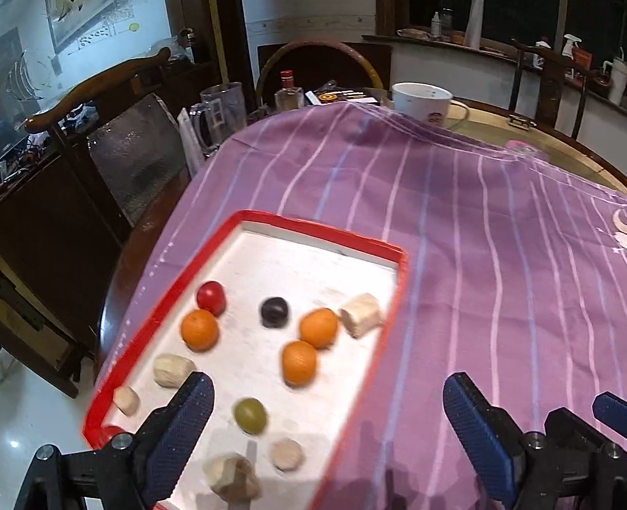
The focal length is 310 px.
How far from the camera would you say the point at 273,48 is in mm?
1569

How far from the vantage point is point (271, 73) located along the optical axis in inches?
66.11

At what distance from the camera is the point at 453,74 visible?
1268 mm

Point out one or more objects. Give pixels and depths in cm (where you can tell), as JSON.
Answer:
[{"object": "small red fruit", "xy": [211, 297], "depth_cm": 27.6}, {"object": "purple striped tablecloth", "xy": [506, 253], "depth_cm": 31.0}, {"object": "white mug", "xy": [421, 100], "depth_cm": 42.4}, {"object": "dark plum-like fruit", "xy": [273, 312], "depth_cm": 26.4}, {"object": "red-rimmed white rectangular tray", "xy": [397, 271]}, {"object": "green round fruit", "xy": [250, 416], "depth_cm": 19.7}]

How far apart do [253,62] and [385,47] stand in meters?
0.842

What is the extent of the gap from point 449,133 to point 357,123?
0.163 m

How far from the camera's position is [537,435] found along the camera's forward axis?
5.9 cm

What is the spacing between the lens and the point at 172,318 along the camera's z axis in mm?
284

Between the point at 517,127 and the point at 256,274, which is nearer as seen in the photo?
the point at 256,274

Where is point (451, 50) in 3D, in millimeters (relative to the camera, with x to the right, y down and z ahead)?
(661, -1049, 1187)

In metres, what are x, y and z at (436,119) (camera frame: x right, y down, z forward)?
(0.197, -0.228, 0.447)

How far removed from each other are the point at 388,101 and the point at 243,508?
31.19 inches

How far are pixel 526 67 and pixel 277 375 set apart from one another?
1.626m

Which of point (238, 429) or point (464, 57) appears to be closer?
point (238, 429)

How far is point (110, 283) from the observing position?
0.381 m

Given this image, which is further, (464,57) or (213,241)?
(464,57)

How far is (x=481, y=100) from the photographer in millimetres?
1281

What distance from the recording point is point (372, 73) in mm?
1418
